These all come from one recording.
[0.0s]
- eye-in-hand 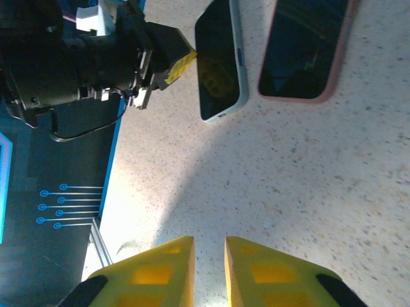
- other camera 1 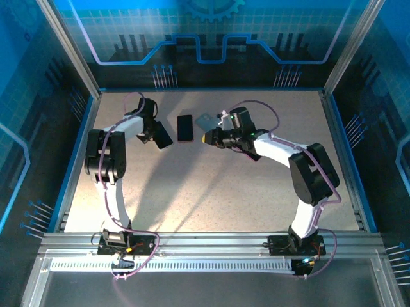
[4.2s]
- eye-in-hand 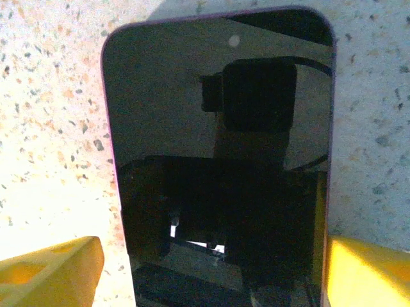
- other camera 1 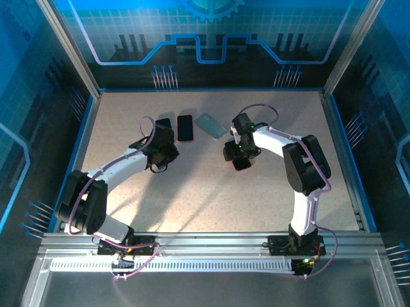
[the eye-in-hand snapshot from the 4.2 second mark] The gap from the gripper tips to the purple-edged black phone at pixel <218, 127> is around 1.8 in.
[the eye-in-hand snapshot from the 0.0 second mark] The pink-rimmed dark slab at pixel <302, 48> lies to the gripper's right.
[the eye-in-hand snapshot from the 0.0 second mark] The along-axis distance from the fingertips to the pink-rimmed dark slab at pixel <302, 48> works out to 6.1 in.
